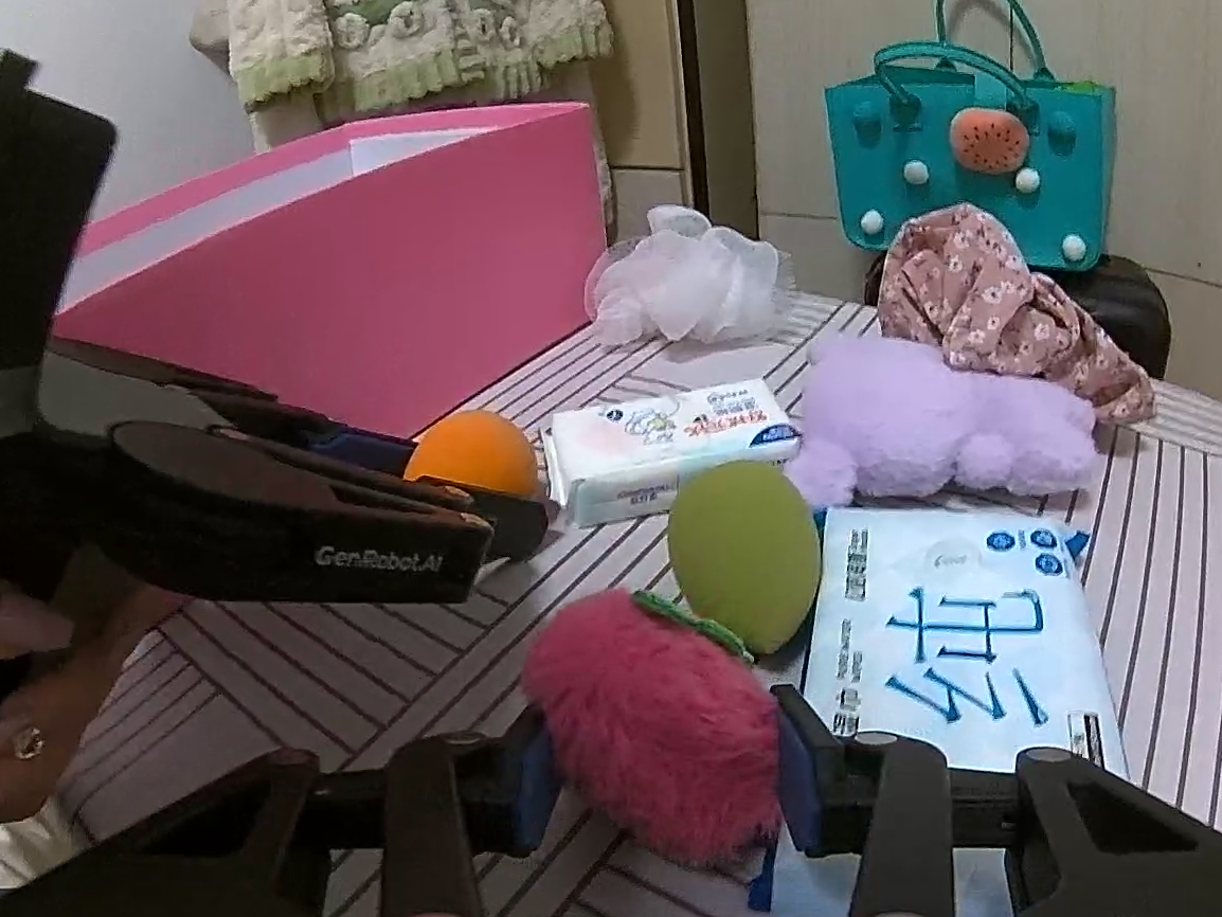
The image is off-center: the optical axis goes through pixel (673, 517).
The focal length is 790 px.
Q: Please state where the sponge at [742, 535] is relative to the camera as three numbers (x, y, z) in centimeters, using axes x right, y up, z backward.
A: (2.0, -0.2, -19.4)
Q: Suppose the camera sits at the origin with axes x right, y up, z backward. Where, in centimeters, is the plush toy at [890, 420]?
A: (6.9, 3.3, -23.3)
